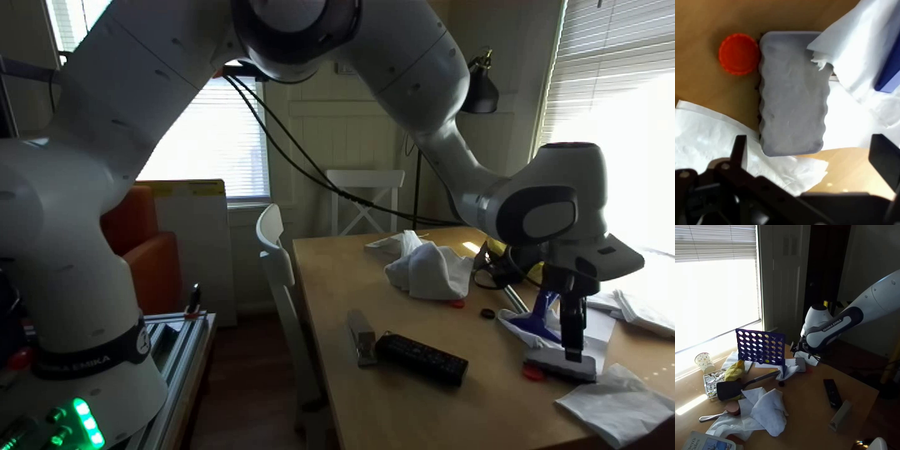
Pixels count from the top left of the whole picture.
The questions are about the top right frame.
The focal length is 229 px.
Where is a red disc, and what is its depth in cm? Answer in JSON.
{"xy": [739, 54], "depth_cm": 17.6}
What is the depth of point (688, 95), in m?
0.192
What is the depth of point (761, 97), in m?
0.185
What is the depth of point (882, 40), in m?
0.193
